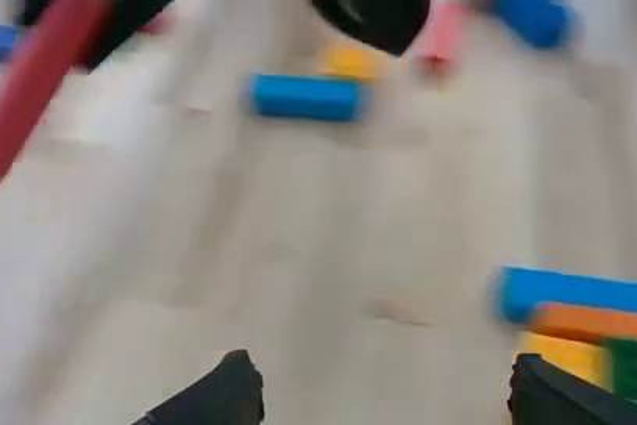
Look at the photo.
To swap the places of the orange bar at <589, 325> and the red bar at <50, 52>, which way in the image must the orange bar at <589, 325> move, right or left?
[A] right
[B] left
B
If a flash went off at the camera, which object would its light reach first, the orange bar at <589, 325> or the red bar at <50, 52>?
[A] the orange bar
[B] the red bar
B
To touch the red bar at <50, 52> and then the orange bar at <589, 325>, should the gripper travel to the left or right?
[A] left
[B] right
B
Which statement about distance from the camera is false: the red bar at <50, 52> is nearer or the orange bar at <589, 325> is nearer?
[A] the orange bar is nearer
[B] the red bar is nearer
A
